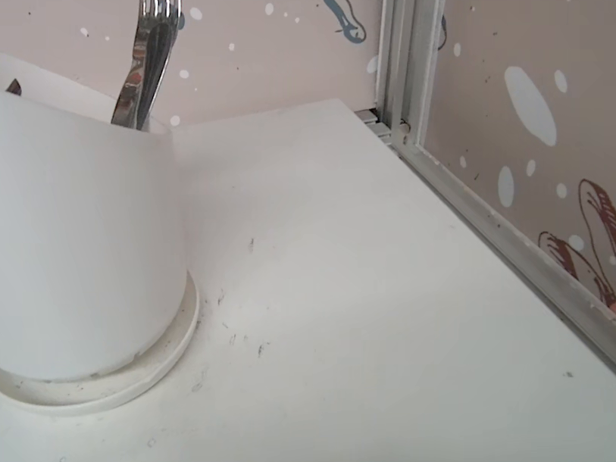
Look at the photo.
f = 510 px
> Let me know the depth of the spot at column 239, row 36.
48 cm
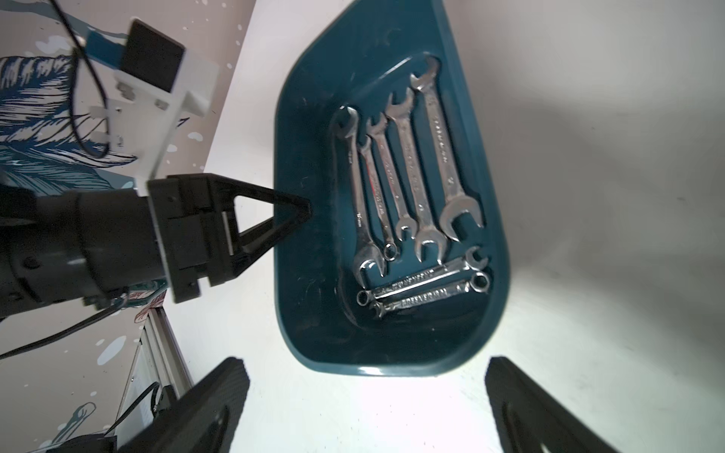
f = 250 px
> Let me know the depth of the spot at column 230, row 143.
45 cm
